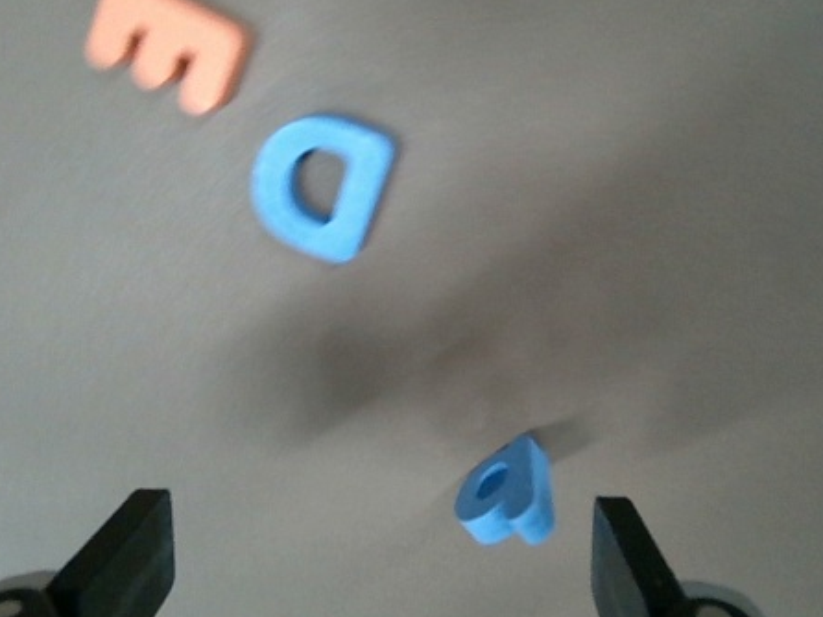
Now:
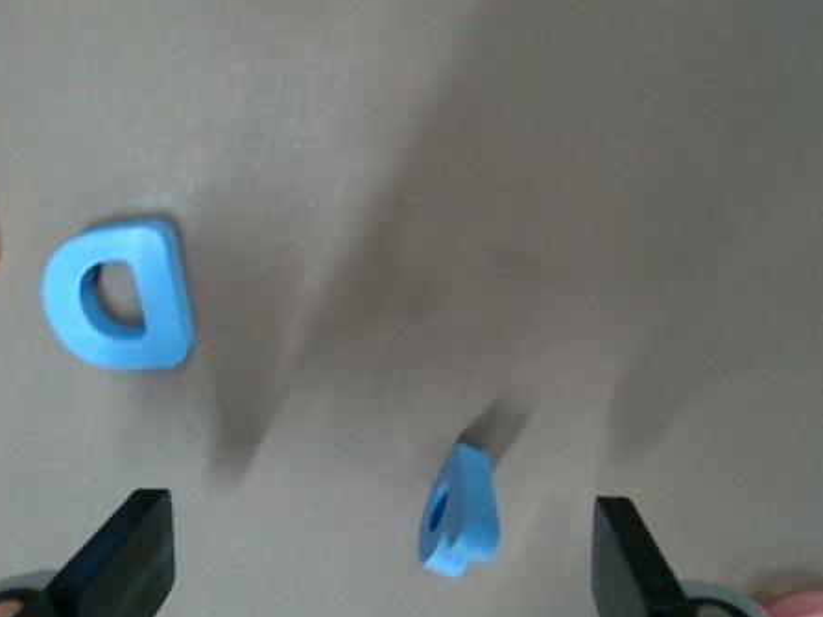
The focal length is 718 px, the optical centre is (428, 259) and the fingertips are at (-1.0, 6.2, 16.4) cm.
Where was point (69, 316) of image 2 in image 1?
[270, 180]
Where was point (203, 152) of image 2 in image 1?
[444, 96]
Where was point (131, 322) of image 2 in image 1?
[319, 210]
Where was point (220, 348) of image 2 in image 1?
[372, 270]
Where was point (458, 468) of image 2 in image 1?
[526, 454]
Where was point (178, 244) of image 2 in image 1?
[391, 166]
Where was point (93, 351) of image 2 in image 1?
[272, 219]
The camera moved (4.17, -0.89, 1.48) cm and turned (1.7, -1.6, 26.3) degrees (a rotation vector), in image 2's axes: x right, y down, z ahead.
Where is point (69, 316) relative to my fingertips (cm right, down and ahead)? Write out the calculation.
Same point in image 1: (270, 180)
Lens distortion: small
With the camera's turn undone = (270, 180) rotated by (-1.7, 1.6, -26.3) degrees = (277, 274)
Disparity in x = 277 − 69 = 208 px
Pixels from centre = 277 − 428 = -151 px
Depth = (focal length × move right − pixels from centre × move ahead) / disparity = (718 × 4.17 − (-151) × 1.48) / 208 = (2994.06 − (-223.48)) / 208 = 3217.54 / 208 = 15.5 cm
Right of the camera = (x − centre x) × depth / focal length = (69 − 428) × 15.5 / 718 = -7.8 cm
Down from the camera = (y − centre y) × depth / focal length = (316 − 259) × 15.5 / 718 = 1.2 cm
Offset = (right, down, depth) − fingertips = (-7.8, 1.2, 15.5) − (-1.0, 6.2, 16.4) = (-6.8, -5.0, -0.9) cm
Between the fingers? no
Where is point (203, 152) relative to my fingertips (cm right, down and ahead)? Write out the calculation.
Same point in image 1: (444, 96)
Lens distortion: small
With the camera's turn undone = (444, 96) rotated by (-1.7, 1.6, -26.3) degrees = (395, 123)
Disparity in x = 395 − 203 = 192 px
Pixels from centre = 395 − 428 = -33 px
Depth = (focal length × move right − pixels from centre × move ahead) / disparity = (718 × 4.17 − (-33) × 1.48) / 192 = (2994.06 − (-48.84)) / 192 = 3042.9 / 192 = 15.8 cm
Right of the camera = (x − centre x) × depth / focal length = (203 − 428) × 15.8 / 718 = -5.0 cm
Down from the camera = (y − centre y) × depth / focal length = (152 − 259) × 15.8 / 718 = -2.4 cm
Offset = (right, down, depth) − fingertips = (-5.0, -2.4, 15.8) − (-1.0, 6.2, 16.4) = (-4.0, -8.6, -0.6) cm
Between the fingers? no
